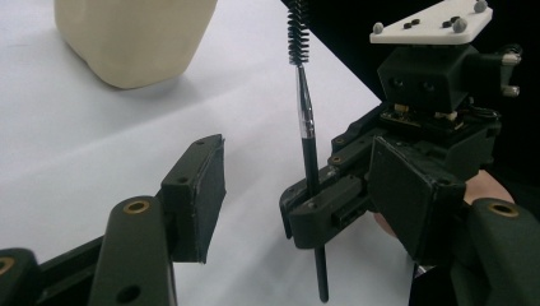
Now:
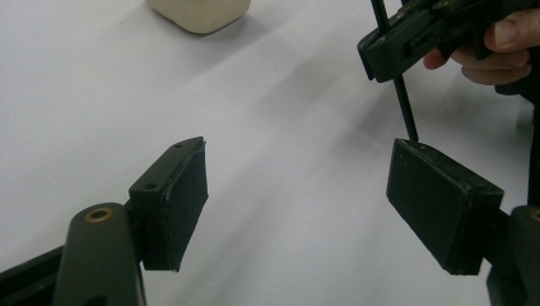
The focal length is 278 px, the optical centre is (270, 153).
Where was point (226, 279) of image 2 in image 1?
out of view
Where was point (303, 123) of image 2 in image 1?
hidden
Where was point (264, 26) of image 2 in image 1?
[197, 93]
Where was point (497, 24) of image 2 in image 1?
hidden
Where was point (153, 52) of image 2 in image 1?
[46, 96]
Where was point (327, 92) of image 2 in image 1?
[245, 185]
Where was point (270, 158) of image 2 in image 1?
hidden
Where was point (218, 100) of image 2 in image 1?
[114, 176]
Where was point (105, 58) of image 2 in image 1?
out of view
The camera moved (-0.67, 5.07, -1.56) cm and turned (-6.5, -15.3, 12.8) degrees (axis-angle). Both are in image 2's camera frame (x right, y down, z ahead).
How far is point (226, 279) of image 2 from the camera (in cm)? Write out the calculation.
Match in image 1: out of view, so can't triangulate
Depth ≈ 14.7 cm
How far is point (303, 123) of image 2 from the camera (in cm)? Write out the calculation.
Match in image 1: hidden, so can't triangulate
Depth ≈ 21.8 cm
